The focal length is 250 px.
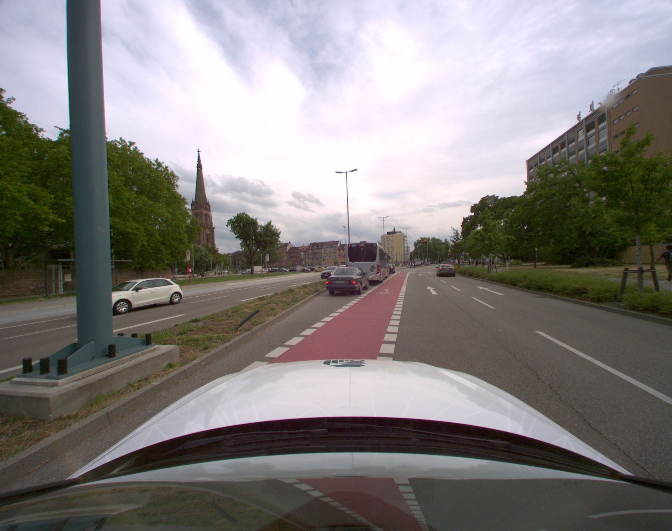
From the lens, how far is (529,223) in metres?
31.2

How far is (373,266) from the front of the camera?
18489mm

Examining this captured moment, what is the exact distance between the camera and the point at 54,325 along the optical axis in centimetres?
881

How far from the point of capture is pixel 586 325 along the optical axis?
5901mm

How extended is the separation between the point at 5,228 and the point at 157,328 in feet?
65.0

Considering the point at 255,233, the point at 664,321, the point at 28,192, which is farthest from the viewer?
the point at 255,233

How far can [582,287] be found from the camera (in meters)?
9.39

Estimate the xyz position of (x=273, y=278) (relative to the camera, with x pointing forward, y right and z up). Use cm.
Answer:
(3590, -963, -204)

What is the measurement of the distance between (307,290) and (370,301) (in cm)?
546

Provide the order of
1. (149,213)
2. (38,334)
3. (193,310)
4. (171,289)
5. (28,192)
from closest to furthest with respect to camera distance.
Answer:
(38,334) < (193,310) < (171,289) < (28,192) < (149,213)

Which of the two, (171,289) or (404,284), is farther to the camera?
(404,284)

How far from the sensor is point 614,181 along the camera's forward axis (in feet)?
25.8

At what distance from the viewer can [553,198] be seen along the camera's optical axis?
25.7 meters

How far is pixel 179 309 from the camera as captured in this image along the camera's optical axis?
10728mm

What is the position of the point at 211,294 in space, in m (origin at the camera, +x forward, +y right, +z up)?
(18.48, -9.46, -2.20)

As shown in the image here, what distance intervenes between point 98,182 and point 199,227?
171 ft

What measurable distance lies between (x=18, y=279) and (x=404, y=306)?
3193cm

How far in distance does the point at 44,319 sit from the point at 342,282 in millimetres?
12882

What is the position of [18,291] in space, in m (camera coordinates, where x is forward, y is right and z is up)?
(21.17, -27.10, -2.23)

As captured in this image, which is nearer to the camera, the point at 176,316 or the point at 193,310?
the point at 176,316

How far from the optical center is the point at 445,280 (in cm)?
2166

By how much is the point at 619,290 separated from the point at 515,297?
326cm

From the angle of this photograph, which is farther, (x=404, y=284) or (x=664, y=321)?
(x=404, y=284)
